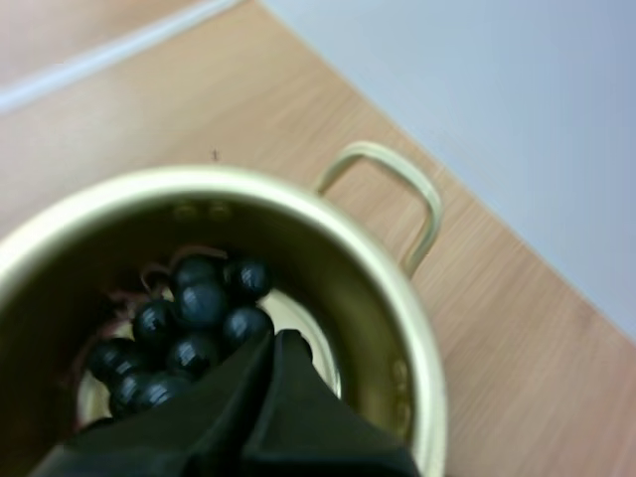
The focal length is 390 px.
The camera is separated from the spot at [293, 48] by 29 cm.
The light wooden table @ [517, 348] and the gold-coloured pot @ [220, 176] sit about 19 cm from each other.
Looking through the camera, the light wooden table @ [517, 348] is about 22 cm away.
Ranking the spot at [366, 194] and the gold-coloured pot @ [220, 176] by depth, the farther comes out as the spot at [366, 194].
